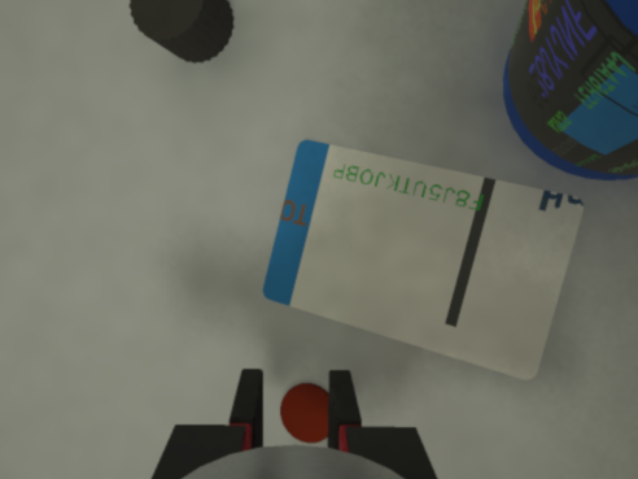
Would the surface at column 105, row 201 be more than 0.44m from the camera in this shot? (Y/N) N
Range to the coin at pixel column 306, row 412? 0.165m
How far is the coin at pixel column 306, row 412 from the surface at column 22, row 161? 0.144m
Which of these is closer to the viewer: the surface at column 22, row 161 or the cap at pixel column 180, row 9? the cap at pixel column 180, row 9
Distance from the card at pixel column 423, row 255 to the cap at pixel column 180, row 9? 0.105m
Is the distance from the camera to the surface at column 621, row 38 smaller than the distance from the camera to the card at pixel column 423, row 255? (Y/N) Y
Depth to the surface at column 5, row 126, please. 0.195m
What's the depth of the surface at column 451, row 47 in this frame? 0.155m
